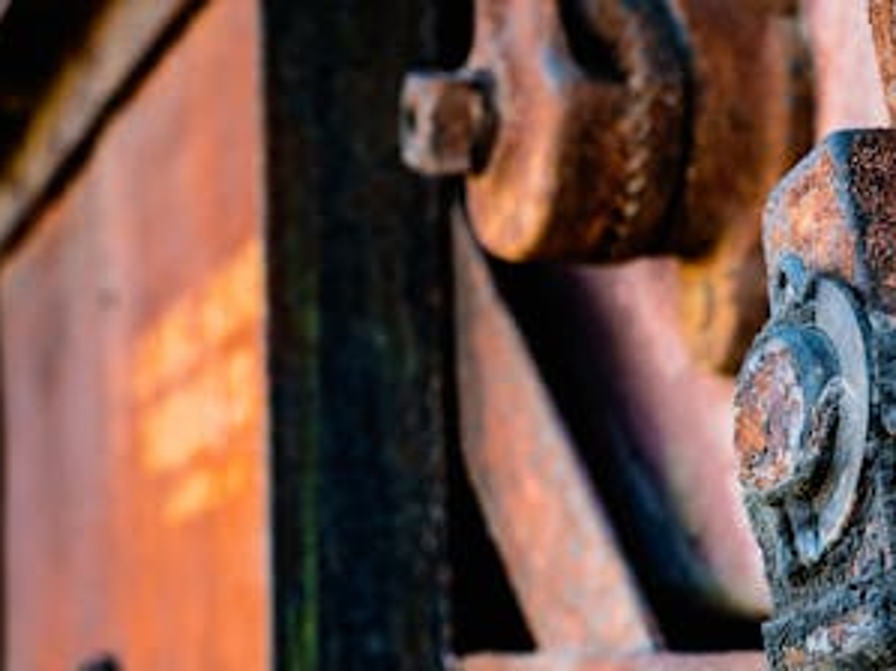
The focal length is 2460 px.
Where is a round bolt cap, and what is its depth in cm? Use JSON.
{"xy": [786, 408], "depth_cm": 52.9}
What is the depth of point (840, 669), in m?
0.521
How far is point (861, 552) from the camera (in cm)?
51.6
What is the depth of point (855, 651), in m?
0.514
